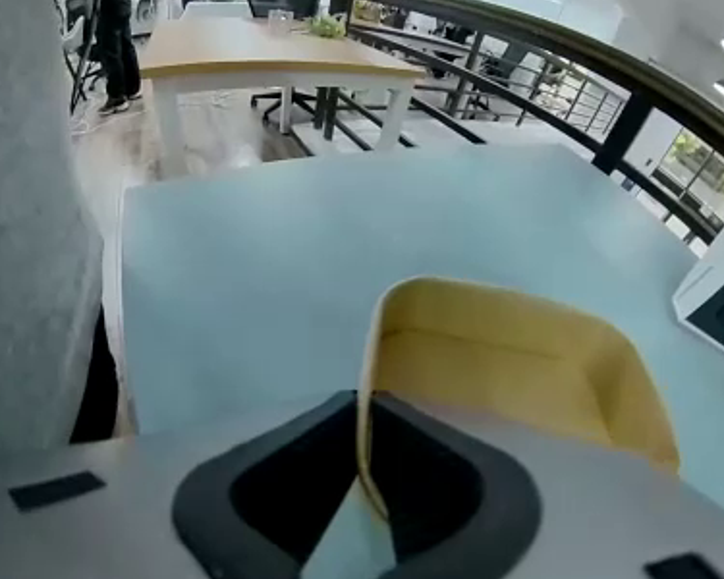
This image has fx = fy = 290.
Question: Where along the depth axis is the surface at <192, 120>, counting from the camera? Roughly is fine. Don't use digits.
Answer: one thousand seven hundred six millimetres

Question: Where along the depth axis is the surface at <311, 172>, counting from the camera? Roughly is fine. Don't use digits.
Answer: two hundred seventy millimetres

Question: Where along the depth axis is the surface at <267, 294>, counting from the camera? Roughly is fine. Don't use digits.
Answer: one hundred eighty-one millimetres

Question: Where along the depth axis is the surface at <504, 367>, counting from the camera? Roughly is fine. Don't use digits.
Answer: one hundred fifty-nine millimetres

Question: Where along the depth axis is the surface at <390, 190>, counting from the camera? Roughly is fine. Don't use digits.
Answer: two hundred seventy-four millimetres

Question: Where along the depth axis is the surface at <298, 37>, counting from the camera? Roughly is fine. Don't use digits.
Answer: seven hundred eighty-five millimetres

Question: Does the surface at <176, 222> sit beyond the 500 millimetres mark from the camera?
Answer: no

